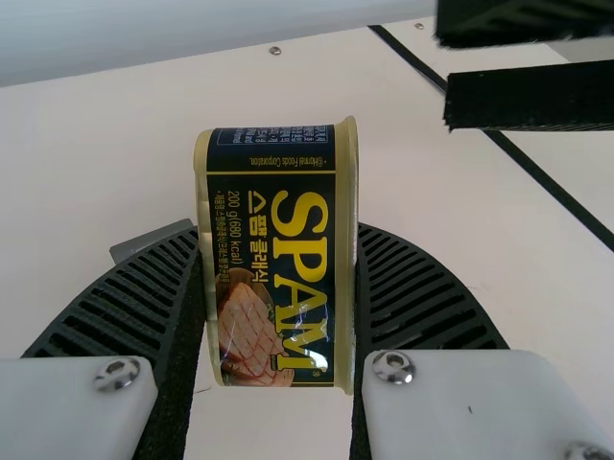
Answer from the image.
Is the camera more than 20 centimeters away from the spot at (131, 390)?
Options: No | Yes
No
depth from camera for the can at pixel (278, 260)
Options: 11.1 centimeters | 6.7 centimeters
11.1 centimeters
Which is the more faraway one, the spot at (37, 383) or the spot at (337, 173)?
Options: the spot at (37, 383) | the spot at (337, 173)
the spot at (337, 173)
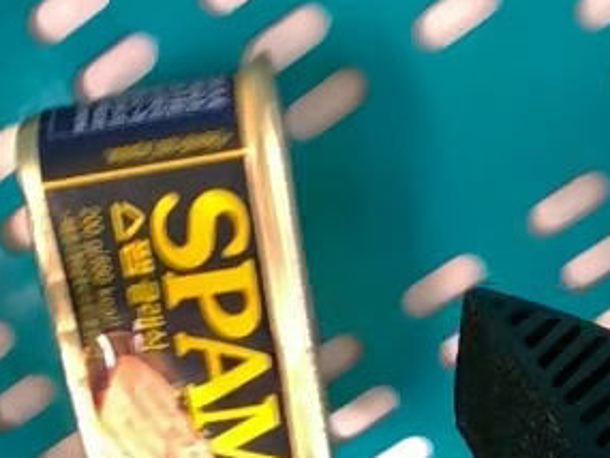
Is the camera more than 8 centimeters away from the can at pixel (176, 307)?
Options: No | Yes
Yes
depth from camera for the spot at (587, 345)
Options: 5.8 centimeters | 11.1 centimeters
11.1 centimeters
Which is the more faraway one, the spot at (587, 195) or the spot at (309, 416)?
Options: the spot at (587, 195) | the spot at (309, 416)
the spot at (587, 195)
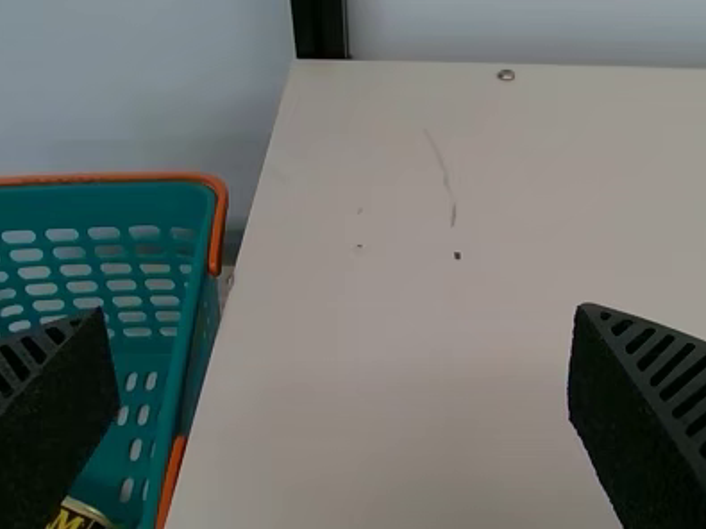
Is the camera more than 33 centimeters away from the basket at pixel (65, 186)?
Options: Yes | No
Yes
depth from camera for the spot at (197, 360)
Options: 67.3 centimeters | 110.9 centimeters | 24.8 centimeters | 40.8 centimeters
40.8 centimeters
Which is the more faraway one, the spot at (147, 306) or the spot at (233, 495)?
Options: the spot at (233, 495) | the spot at (147, 306)
the spot at (147, 306)
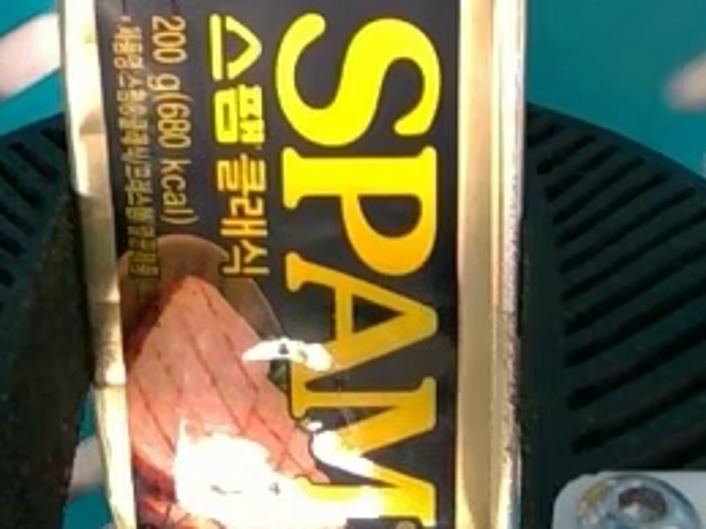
Is the camera more than 8.4 centimeters away from the black-and-yellow rectangular can at pixel (301, 200)?
Options: No | Yes
Yes
depth from camera for the spot at (164, 459)
Options: 3.1 centimeters | 12.5 centimeters | 4.9 centimeters | 7.9 centimeters
12.5 centimeters
